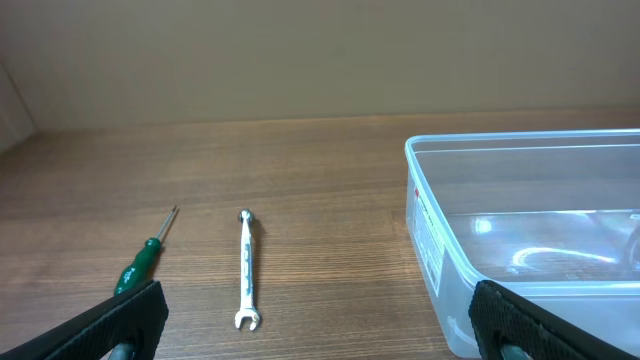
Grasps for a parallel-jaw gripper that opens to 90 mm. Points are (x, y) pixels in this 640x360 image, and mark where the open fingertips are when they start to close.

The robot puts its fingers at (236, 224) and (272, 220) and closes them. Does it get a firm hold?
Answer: No

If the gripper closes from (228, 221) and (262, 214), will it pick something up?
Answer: No

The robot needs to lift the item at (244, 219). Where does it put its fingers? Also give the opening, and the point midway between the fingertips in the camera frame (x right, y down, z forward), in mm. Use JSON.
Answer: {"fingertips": [[232, 266], [264, 261]], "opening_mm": 31, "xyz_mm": [-71, 81, 315]}

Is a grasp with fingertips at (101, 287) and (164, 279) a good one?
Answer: Yes

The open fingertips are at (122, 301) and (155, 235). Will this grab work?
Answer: Yes

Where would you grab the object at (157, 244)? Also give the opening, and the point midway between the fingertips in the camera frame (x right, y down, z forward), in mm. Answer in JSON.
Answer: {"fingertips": [[122, 302], [165, 234]], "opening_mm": 86, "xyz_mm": [-173, 83, 319]}

